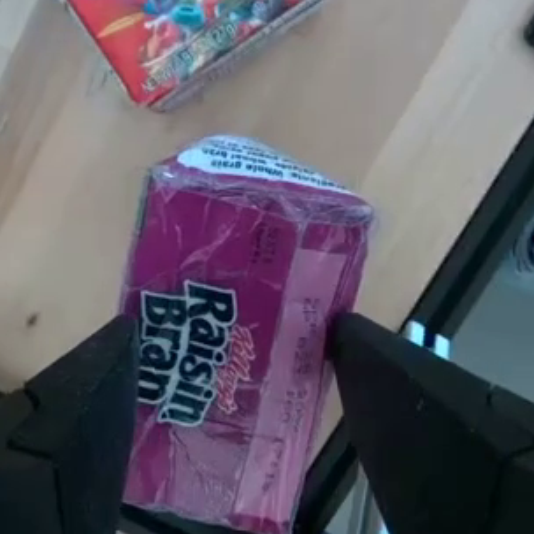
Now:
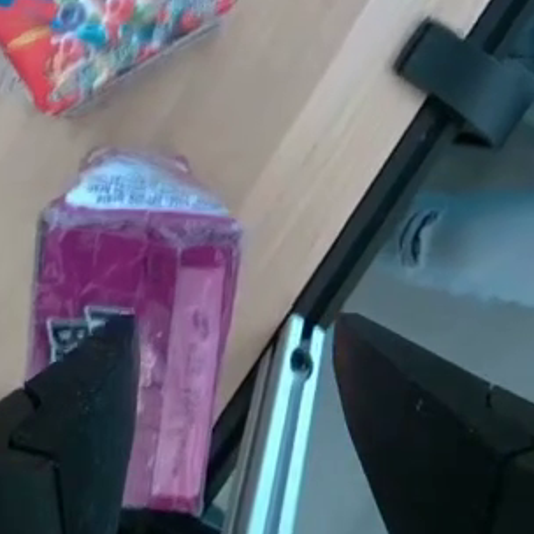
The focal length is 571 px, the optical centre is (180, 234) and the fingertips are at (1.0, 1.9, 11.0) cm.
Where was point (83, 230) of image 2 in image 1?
[193, 193]
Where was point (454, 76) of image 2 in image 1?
out of view
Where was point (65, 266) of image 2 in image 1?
[169, 229]
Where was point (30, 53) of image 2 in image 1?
[123, 41]
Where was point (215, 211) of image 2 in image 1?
[342, 191]
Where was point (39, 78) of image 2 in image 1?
[133, 66]
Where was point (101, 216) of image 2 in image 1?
[214, 180]
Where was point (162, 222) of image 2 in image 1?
[283, 193]
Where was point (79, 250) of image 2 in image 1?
[187, 215]
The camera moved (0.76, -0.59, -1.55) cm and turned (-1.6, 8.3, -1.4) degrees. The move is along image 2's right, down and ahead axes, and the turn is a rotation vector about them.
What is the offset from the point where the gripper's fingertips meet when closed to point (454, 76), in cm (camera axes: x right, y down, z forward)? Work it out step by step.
Match in image 1: out of view, so can't triangulate
Depth by eye ~ 22.8 cm
Right of the camera = (x - centre x) * depth / focal length = (454 - 180) * 22.8 / 571 = 10.9 cm
Down from the camera = (y - centre y) * depth / focal length = (76 - 234) * 22.8 / 571 = -6.3 cm
From the fingertips = (right, down, depth) - fingertips = (10.9, -6.3, 22.8) - (1.0, 1.9, 11.0) = (9.9, -8.2, 11.8) cm
Between the fingers? no
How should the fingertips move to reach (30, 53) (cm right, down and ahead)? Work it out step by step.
Match in image 1: (123, 41)
Lens distortion: small
With the camera's turn undone = (123, 41) rotated by (1.6, -8.3, 1.4) degrees = (42, 16)
Parallax in y = 16 - 53 = -37 px
Pixels from centre = 16 - 234 = -218 px
Depth = (focal length * move down - pixels from centre * move ahead) / parallax = (571 * (-0.59) - (-218) * (-1.55)) / (-37) = (-336.89 - 337.9) / (-37) = -674.79 / (-37) = 18.2 cm
Right of the camera = (x - centre x) * depth / focal length = (30 - 180) * 18.2 / 571 = -4.8 cm
Down from the camera = (y - centre y) * depth / focal length = (53 - 234) * 18.2 / 571 = -5.8 cm
From the fingertips = (right, down, depth) - fingertips = (-4.8, -5.8, 18.2) - (1.0, 1.9, 11.0) = (-5.8, -7.7, 7.2) cm
Between the fingers? no
